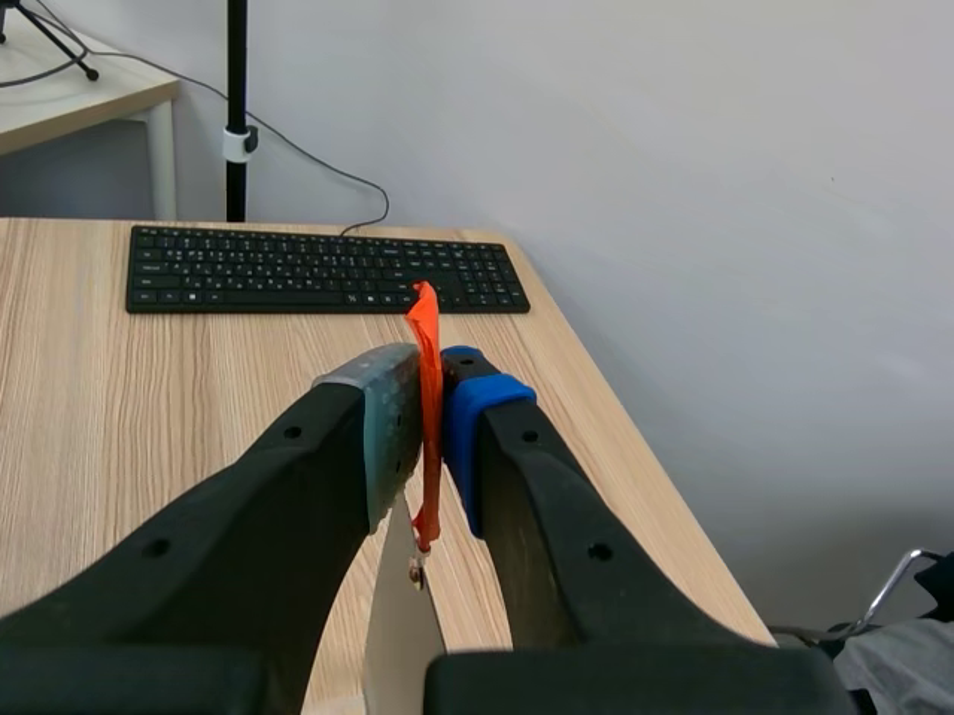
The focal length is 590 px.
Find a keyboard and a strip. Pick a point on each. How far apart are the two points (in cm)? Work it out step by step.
Keyboard: at (321, 268), depth: about 60.9 cm
Strip: at (431, 402), depth: about 12.0 cm
Gap in the image plane: about 18.9 cm
Depth gap = 60.9 - 12.0 = 48.9 cm
Distance = sqrt(gap in the image plane^2 + depth gap^2) = sqrt(18.9^2 + 48.9^2) = 52.4 cm
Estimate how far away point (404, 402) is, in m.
0.116
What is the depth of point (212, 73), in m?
0.813
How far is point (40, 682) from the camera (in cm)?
4.1
